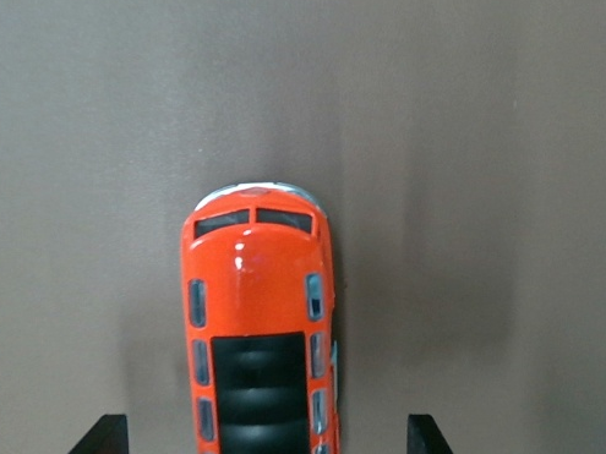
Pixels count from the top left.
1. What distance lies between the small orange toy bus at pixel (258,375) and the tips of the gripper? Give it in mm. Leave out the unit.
32
